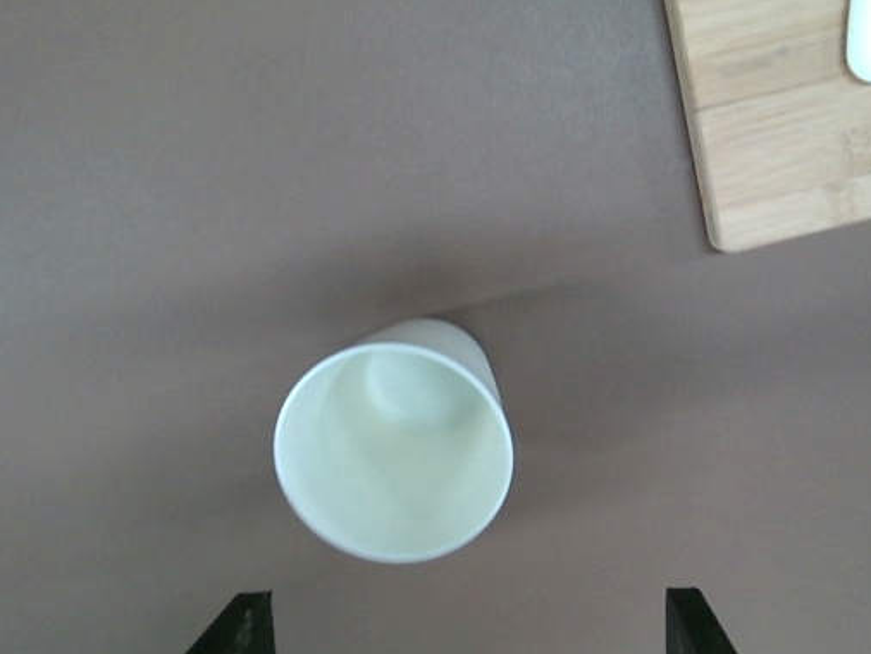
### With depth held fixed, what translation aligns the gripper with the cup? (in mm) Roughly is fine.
39 left, 9 up

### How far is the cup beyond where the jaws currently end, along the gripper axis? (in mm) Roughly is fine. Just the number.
120

